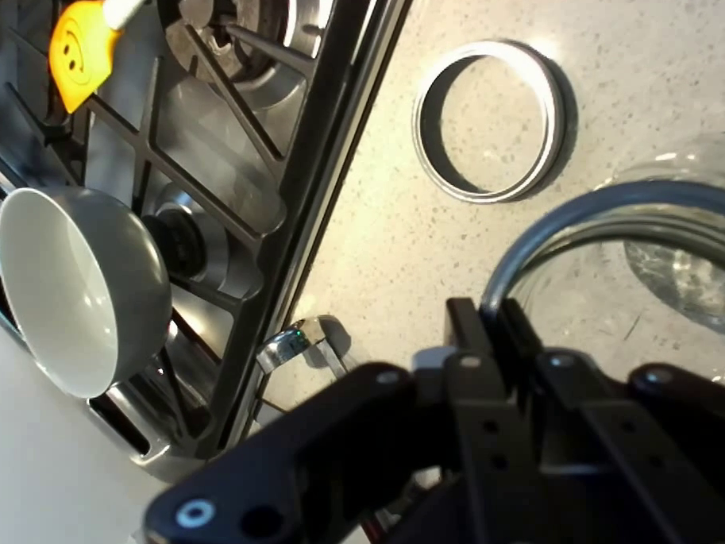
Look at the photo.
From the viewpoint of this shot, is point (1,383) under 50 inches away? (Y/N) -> Y
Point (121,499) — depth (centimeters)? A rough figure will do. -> The depth is 58 centimeters.
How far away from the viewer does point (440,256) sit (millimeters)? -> The depth is 377 millimeters.
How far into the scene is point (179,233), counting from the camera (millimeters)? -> Looks like 544 millimeters.
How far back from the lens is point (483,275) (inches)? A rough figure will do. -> 14 inches or so.
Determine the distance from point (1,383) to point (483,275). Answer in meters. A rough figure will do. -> Around 0.54 meters, point to point.
